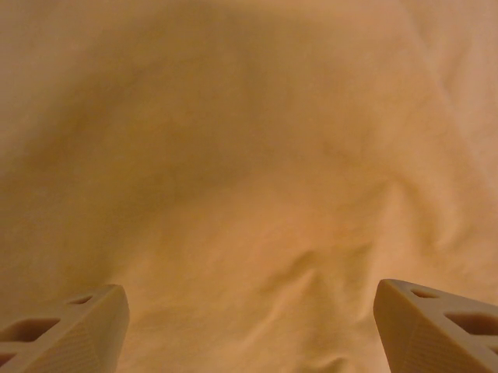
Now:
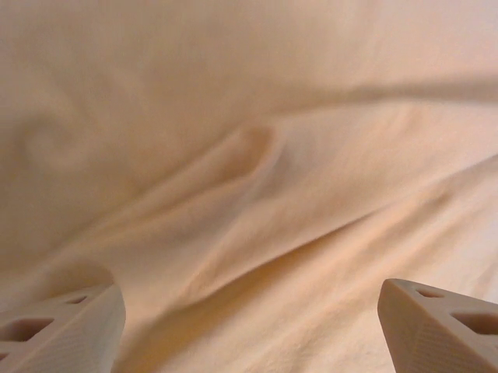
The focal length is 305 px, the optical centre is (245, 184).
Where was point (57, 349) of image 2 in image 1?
on the gripper
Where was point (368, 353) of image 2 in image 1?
out of view
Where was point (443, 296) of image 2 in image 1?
on the gripper
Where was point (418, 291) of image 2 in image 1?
on the gripper
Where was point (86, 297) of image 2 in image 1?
on the gripper
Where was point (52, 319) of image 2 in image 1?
on the gripper
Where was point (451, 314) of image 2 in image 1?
on the gripper
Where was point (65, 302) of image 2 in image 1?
on the gripper
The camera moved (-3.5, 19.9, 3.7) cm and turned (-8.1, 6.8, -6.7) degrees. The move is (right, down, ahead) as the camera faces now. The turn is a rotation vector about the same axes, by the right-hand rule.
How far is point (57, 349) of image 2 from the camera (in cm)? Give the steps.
Same point in image 1: it moves with the camera, so can't triangulate
Estimated depth ~ 6.4 cm
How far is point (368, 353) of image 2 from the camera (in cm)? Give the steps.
Same point in image 1: out of view, so can't triangulate
Estimated depth ~ 17.8 cm
